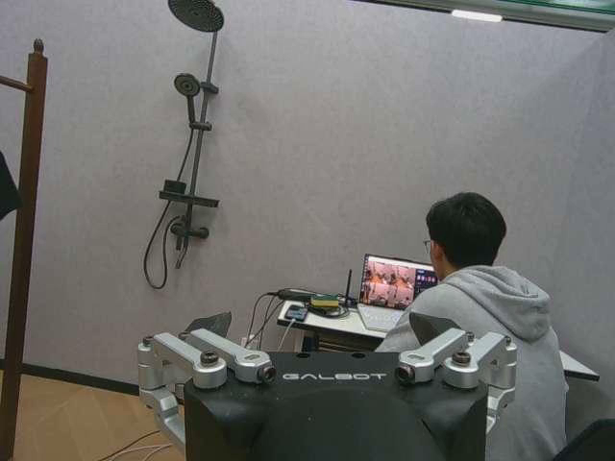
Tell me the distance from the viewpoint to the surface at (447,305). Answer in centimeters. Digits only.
85.2
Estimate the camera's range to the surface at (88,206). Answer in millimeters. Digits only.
1999
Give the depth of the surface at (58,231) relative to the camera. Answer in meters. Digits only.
2.021
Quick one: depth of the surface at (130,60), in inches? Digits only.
75.8
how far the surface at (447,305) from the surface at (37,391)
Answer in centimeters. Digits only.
215.1
